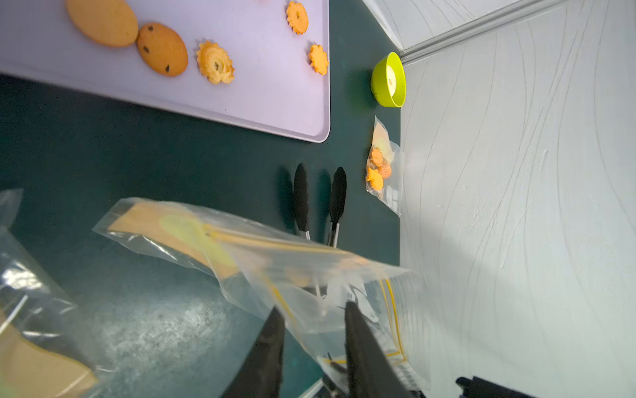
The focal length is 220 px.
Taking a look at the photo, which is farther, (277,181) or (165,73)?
(277,181)

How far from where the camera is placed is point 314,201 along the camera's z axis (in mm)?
373

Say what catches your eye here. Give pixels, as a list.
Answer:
- clear resealable bag (240, 255)

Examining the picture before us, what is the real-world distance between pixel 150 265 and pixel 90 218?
0.190ft

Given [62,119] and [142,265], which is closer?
[62,119]

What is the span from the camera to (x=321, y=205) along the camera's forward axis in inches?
15.12

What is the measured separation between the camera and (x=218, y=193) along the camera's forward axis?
0.251 metres

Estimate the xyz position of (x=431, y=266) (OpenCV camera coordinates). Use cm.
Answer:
(33.0, 19.7, 62.9)

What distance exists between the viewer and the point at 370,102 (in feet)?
1.715

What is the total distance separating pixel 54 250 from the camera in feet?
0.528

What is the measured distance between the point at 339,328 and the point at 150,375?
0.216m

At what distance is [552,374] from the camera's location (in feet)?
1.547

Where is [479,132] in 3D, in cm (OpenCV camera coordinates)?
(42.8, -14.4, 57.9)

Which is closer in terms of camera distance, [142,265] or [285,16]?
[142,265]

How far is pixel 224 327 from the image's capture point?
10.07 inches

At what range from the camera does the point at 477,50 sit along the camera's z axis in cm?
59.3

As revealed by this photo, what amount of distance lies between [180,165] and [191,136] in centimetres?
3.0

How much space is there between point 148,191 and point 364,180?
39.3cm
